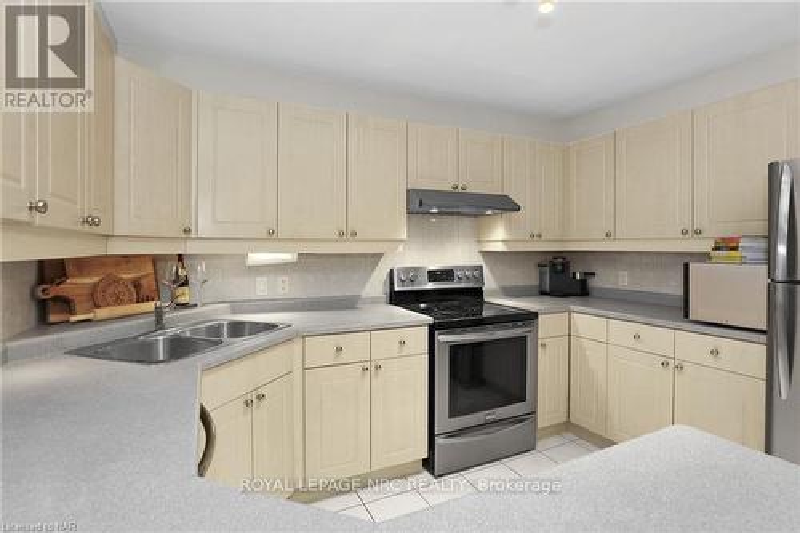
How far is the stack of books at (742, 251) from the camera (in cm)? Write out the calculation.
Edge pixels: (710, 249), (767, 249)
Real size ≈ 28.9 cm
Size in pixels = 767 - 710 = 57 px
Focal length ≈ 400 px
Distance = focal length * real size / size in pixels = 400 * 28.9 / 57 = 202.8 cm
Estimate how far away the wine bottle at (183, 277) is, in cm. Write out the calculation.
Edge pixels: (182, 255), (182, 306)
Real size ≈ 29.1 cm
Size in pixels = 306 - 255 = 51 px
Distance = focal length * real size / size in pixels = 400 * 29.1 / 51 = 228.2 cm
